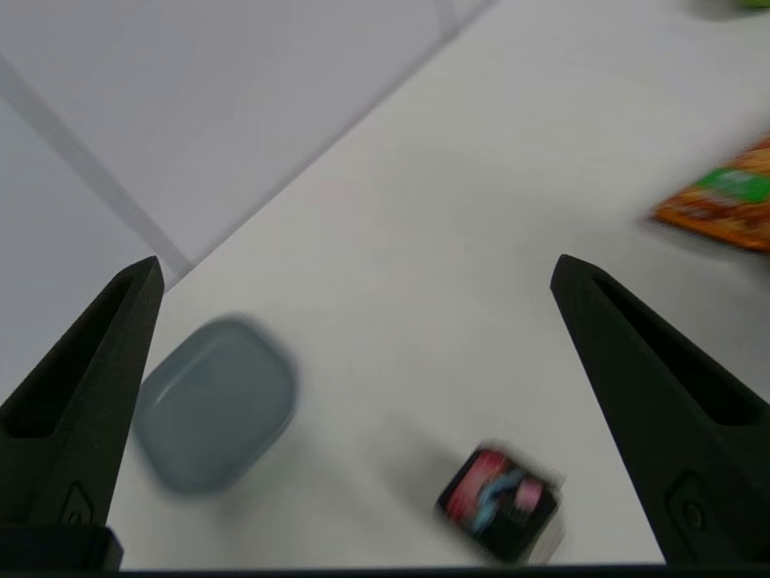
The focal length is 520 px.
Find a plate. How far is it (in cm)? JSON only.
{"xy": [212, 405], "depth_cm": 42.5}
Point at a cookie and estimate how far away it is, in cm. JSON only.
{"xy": [767, 209], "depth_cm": 32.3}
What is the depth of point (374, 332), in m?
0.41
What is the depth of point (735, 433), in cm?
7.1
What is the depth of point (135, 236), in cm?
49.3
